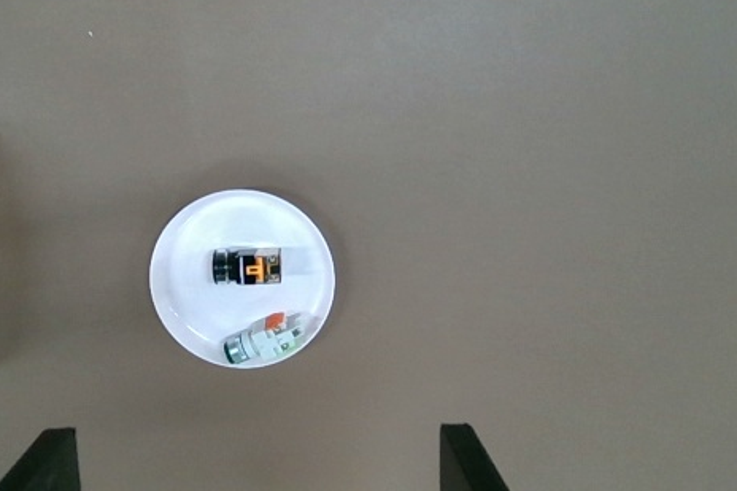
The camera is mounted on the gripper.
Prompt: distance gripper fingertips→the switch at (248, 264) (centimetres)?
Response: That's about 43.0 centimetres.

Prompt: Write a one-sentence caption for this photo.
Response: Two small electrical-looking parts lie on a round white plate on a plain brownish-grey surface.

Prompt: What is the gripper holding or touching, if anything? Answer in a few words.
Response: Nothing, as far as is visible.

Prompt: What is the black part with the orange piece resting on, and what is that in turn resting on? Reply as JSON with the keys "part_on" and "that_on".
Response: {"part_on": "round white plate", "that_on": "brownish-grey surface"}

